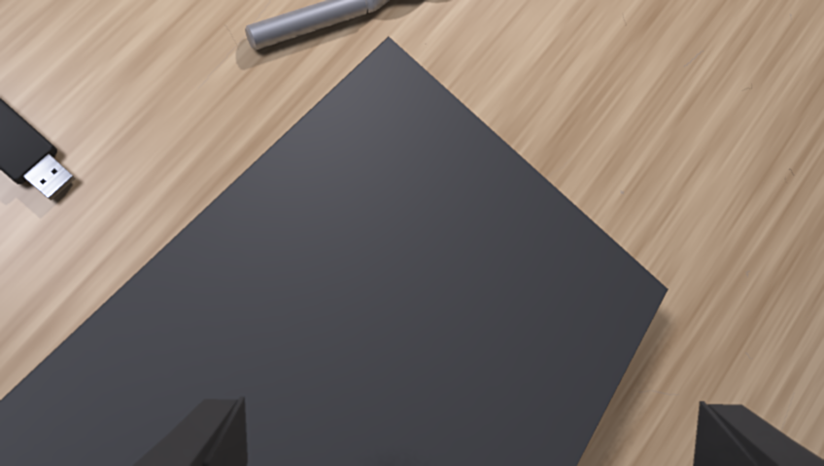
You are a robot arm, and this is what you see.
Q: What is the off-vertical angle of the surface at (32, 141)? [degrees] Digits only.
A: 90
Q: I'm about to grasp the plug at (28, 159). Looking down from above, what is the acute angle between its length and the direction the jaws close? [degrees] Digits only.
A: 41
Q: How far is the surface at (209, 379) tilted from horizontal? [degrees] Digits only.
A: 14
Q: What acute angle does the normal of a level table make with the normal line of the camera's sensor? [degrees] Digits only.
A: 16
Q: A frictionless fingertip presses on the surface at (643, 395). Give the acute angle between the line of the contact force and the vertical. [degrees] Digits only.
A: 0
